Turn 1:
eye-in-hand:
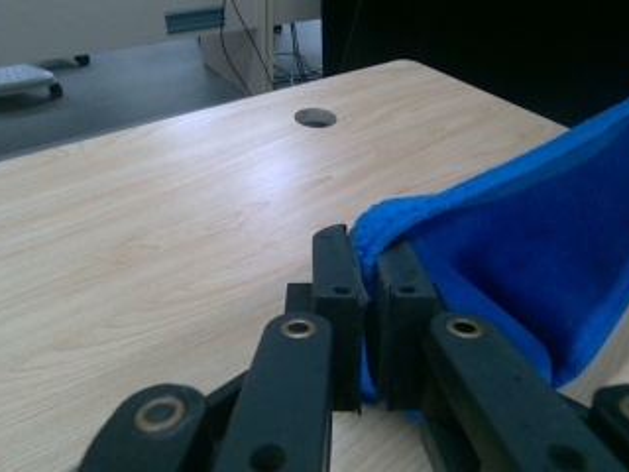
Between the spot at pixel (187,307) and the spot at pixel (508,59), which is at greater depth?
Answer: the spot at pixel (508,59)
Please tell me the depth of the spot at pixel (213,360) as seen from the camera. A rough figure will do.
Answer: 255 millimetres
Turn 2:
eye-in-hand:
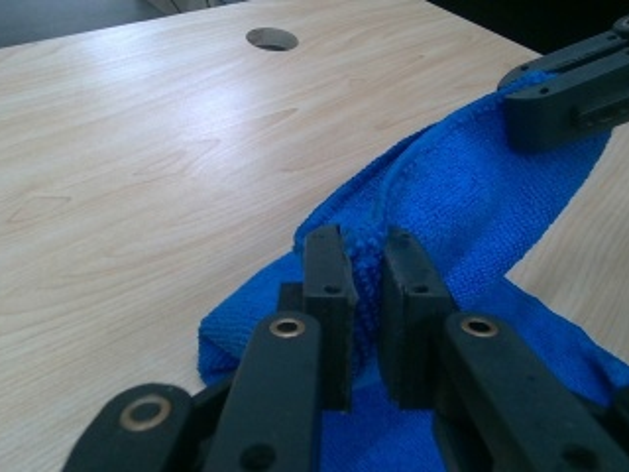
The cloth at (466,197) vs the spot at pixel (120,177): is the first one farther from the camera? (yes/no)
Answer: no
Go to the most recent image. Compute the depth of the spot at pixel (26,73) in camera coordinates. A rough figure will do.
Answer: 311 millimetres
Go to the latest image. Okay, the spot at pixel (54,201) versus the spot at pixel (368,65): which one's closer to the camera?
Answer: the spot at pixel (54,201)
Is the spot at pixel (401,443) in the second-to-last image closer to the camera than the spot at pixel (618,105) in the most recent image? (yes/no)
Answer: no
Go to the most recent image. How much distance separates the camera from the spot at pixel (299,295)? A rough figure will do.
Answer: 89 millimetres
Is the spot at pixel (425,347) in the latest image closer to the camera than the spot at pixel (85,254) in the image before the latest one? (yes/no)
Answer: yes
